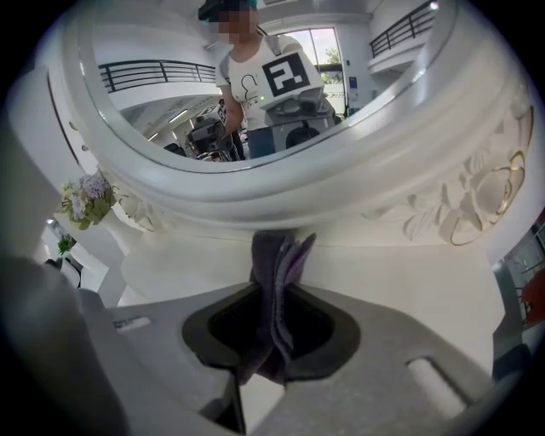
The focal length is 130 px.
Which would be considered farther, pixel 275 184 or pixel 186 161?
pixel 186 161

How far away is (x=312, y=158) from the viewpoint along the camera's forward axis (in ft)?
0.252

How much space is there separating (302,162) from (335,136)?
0.094ft

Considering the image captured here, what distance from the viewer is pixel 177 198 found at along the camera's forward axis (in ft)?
0.388

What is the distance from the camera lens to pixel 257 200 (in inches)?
3.90

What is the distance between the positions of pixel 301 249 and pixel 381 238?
0.091 m

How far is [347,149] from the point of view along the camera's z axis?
0.064 m

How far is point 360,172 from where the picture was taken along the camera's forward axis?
0.210ft

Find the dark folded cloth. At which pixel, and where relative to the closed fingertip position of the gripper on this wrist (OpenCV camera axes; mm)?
(277, 252), offset (10, -24, -1)

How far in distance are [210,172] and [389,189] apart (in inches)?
5.98

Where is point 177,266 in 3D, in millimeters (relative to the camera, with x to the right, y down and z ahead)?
(-160, 81, 178)

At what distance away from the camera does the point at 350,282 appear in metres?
0.117

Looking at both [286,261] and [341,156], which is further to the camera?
[286,261]

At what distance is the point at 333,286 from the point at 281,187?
0.113m

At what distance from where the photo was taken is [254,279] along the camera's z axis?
10.4 centimetres

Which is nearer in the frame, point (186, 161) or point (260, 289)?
point (260, 289)

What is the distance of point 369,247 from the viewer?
0.129 meters

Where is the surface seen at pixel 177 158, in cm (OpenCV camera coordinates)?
(-12.2, -7.6, 13.2)
